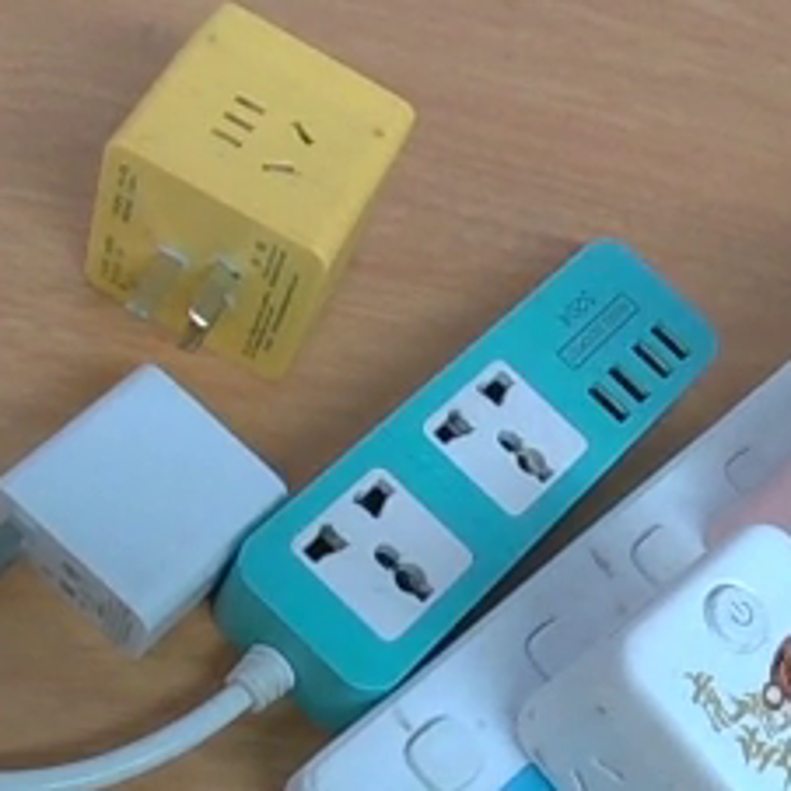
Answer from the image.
check: width of the plug near (131, 509) < 100 mm?
Yes
will need to grip the adapter near (250, 166), how wide is it
Use millimeters. No need to be exact. Digits only.
61
Please report the distance between the lens and the plug near (131, 509). Use millimeters. No need to be exact. Digits only.
314
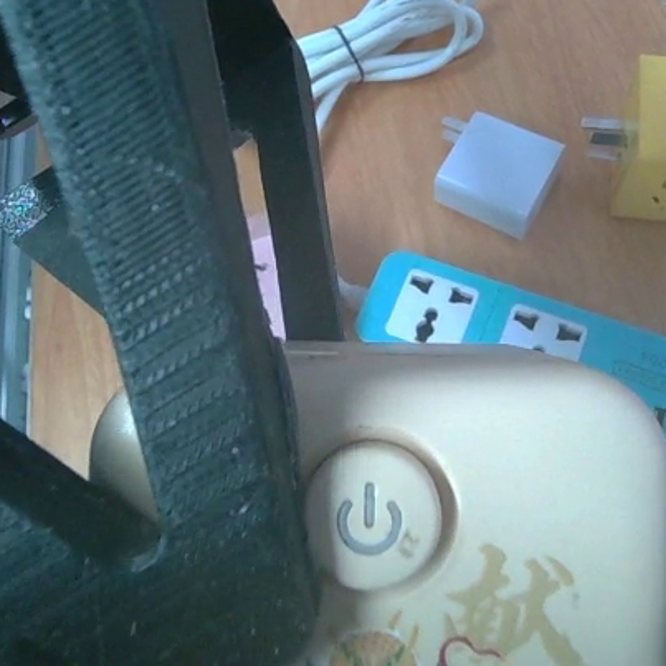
check: width of the white charger near (498, 174) < 23 mm?
No
Please report the distance between the lens and the white charger near (498, 174). Use millimeters. No need to be exact. Digits only.
320
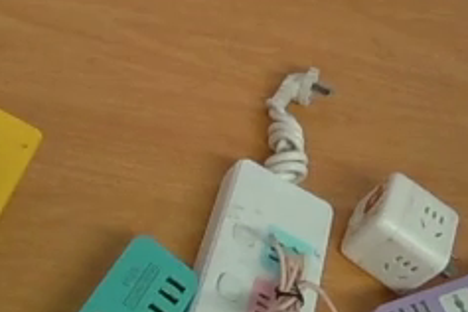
Please report the distance between the lens and the white charger near (403, 232). Use millimeters. No need to be exact. Digits only.
526
